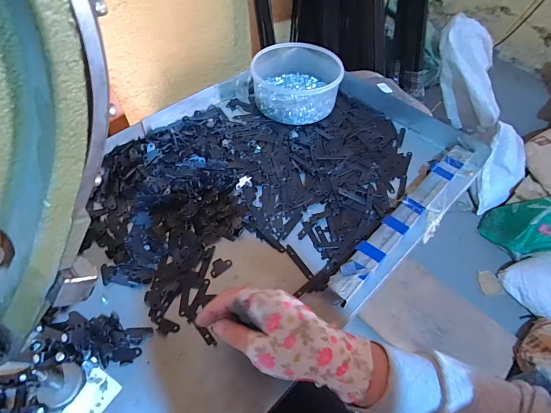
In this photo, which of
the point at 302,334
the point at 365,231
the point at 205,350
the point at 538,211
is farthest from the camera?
the point at 538,211

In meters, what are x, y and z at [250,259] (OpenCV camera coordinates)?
(-0.031, 0.066, 0.429)

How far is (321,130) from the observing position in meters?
0.582

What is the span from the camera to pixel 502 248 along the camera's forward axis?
1.472 metres

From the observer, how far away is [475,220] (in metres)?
1.565

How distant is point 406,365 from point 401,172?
12.11 inches

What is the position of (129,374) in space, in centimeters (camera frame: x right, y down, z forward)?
(-14.6, 16.8, 34.3)

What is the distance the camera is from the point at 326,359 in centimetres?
29.2

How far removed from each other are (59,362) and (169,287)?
123 millimetres

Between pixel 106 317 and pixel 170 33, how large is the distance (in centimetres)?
118.5

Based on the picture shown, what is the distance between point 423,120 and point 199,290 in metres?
0.447

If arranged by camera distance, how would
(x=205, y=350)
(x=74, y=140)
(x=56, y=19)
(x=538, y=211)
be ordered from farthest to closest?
(x=538, y=211) → (x=205, y=350) → (x=74, y=140) → (x=56, y=19)

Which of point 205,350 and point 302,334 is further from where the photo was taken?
point 205,350

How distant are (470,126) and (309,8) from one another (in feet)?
3.331

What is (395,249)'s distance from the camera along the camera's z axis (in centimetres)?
43.8

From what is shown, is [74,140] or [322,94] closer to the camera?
[74,140]

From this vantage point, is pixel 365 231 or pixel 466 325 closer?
pixel 365 231

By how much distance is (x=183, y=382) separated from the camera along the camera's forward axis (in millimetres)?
341

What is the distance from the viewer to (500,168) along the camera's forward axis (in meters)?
1.603

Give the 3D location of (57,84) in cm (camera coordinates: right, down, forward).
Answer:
(-8.5, -4.7, 13.8)

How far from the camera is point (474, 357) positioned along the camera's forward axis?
1.137 meters

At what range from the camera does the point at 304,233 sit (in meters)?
0.455

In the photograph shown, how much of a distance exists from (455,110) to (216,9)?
4.163 feet
